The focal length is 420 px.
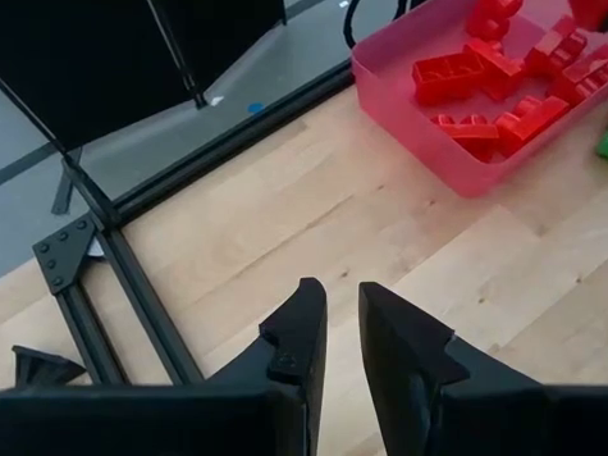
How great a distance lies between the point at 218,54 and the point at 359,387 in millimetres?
1759

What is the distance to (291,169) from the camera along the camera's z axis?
0.439 m

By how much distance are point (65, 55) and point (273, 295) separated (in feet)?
4.757

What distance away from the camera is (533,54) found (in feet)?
1.443

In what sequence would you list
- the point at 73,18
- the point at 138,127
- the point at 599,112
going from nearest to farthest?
the point at 599,112
the point at 73,18
the point at 138,127

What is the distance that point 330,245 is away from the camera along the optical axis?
39.8cm

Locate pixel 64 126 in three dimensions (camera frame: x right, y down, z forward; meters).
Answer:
(-0.967, -0.411, 1.654)

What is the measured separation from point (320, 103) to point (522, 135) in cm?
21.1

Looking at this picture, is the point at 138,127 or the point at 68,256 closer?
the point at 68,256

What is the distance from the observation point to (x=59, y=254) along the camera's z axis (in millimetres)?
405

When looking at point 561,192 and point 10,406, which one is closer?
point 10,406

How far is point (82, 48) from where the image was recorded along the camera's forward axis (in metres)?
1.413

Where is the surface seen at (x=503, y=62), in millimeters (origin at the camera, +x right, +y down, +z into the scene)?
(205, -171, 428)

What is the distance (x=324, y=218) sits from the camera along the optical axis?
41.1cm

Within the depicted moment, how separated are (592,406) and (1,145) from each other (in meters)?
2.383

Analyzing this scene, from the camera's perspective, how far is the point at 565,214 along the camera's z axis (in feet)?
1.266

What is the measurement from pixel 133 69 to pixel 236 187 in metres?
1.402

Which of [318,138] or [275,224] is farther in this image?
[318,138]

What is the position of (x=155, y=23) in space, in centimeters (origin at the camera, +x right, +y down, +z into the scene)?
(-53.0, -72.7, 146.9)

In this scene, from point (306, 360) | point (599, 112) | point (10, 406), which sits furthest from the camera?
point (599, 112)

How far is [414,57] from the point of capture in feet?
1.557

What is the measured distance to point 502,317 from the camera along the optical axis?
352 mm

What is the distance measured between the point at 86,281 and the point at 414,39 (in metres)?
0.432
